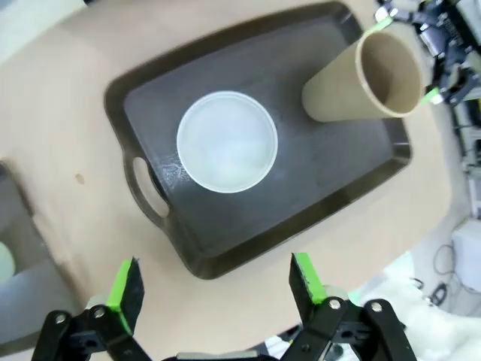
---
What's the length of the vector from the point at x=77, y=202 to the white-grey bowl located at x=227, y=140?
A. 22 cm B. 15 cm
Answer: A
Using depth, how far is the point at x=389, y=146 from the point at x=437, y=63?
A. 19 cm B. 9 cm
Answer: A
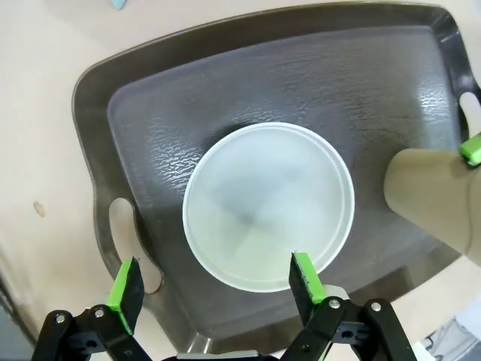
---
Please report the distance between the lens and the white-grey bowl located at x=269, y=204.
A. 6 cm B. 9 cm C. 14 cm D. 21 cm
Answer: D
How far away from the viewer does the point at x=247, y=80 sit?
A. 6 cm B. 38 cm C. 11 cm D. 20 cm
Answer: D
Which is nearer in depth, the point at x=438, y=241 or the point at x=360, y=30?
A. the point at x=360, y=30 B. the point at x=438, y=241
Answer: A
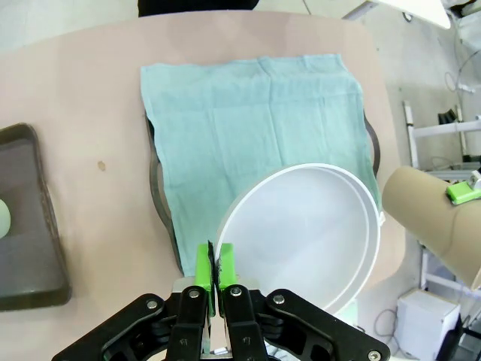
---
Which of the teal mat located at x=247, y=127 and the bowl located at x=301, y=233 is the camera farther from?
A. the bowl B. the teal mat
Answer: B
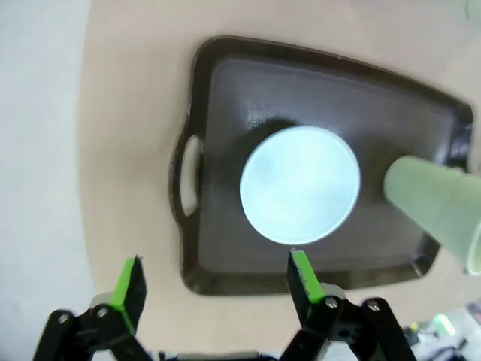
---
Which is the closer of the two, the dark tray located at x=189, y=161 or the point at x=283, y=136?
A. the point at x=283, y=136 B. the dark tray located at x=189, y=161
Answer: A
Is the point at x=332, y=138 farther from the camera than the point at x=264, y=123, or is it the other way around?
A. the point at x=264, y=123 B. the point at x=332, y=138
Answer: A
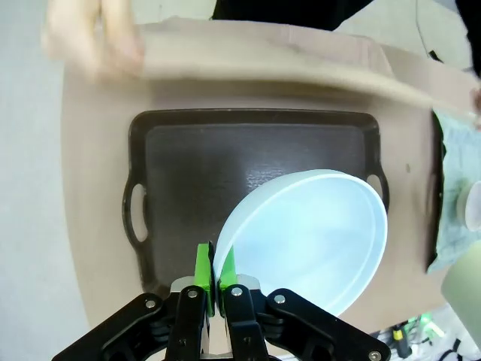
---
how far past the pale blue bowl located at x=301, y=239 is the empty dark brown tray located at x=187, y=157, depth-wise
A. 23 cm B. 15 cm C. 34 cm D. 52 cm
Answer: A
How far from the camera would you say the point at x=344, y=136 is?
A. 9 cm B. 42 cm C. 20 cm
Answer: B
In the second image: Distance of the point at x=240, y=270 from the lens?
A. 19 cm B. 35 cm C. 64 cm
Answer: A
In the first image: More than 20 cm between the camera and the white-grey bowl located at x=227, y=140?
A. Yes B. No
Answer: A
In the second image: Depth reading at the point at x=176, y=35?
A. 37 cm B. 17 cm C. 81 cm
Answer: B
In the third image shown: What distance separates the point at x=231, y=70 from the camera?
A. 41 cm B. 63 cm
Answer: A
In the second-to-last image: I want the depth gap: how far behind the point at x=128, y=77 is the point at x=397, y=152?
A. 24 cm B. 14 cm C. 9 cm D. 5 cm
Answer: D
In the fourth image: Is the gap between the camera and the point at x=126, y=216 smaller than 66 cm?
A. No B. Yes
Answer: B
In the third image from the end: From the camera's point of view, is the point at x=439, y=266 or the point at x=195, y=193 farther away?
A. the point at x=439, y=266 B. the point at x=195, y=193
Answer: A
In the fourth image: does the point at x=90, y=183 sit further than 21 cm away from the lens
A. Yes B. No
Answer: A
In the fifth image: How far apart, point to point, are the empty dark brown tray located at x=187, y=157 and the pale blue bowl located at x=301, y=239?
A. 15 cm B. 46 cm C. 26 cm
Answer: C
